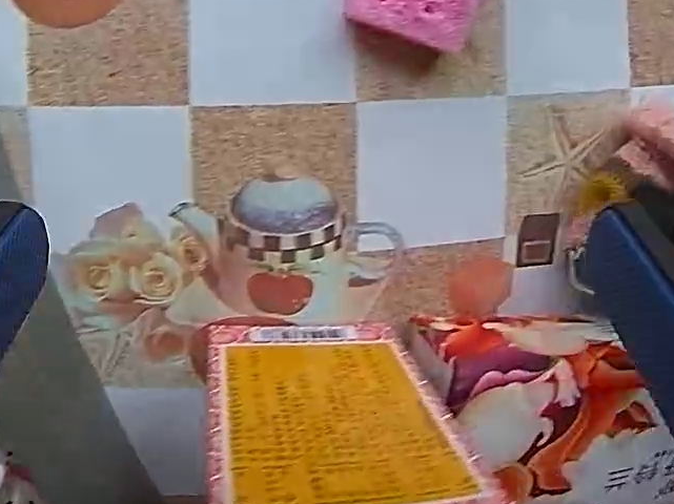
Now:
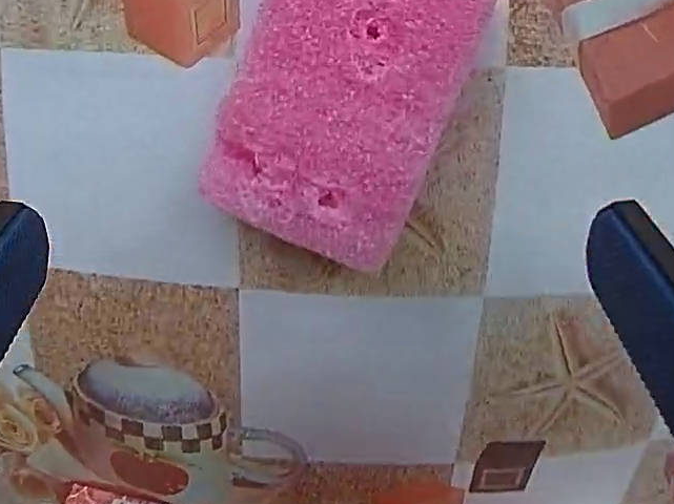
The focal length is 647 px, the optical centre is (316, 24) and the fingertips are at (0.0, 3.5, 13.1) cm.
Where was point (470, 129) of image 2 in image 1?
out of view
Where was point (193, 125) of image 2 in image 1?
out of view
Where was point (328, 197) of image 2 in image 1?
[429, 7]
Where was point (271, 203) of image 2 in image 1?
[397, 13]
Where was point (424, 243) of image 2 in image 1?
[467, 59]
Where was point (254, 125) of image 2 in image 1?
out of view
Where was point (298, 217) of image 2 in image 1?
[413, 20]
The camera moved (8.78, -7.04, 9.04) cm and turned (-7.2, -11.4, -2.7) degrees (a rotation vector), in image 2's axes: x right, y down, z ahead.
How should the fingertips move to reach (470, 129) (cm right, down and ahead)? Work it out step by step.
Same point in image 1: out of view, so can't triangulate
Depth by eye: about 15.5 cm
Right of the camera = (x - centre x) * depth / focal length = (470 - 316) * 15.5 / 647 = 3.7 cm
Down from the camera = (y - centre y) * depth / focal length = (129 - 24) * 15.5 / 647 = 2.5 cm
Offset = (right, down, depth) - fingertips = (3.7, 2.5, 15.5) - (0.0, 3.5, 13.1) = (3.7, -1.0, 2.4) cm
Between the fingers? no
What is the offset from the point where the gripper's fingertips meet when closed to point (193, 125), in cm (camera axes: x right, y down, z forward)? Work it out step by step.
Same point in image 1: out of view, so can't triangulate
Depth by eye: about 15.9 cm
Right of the camera = (x - centre x) * depth / focal length = (193 - 316) * 15.9 / 647 = -3.0 cm
Down from the camera = (y - centre y) * depth / focal length = (125 - 24) * 15.9 / 647 = 2.5 cm
Offset = (right, down, depth) - fingertips = (-3.0, 2.5, 15.9) - (0.0, 3.5, 13.1) = (-3.0, -1.0, 2.8) cm
Between the fingers? no
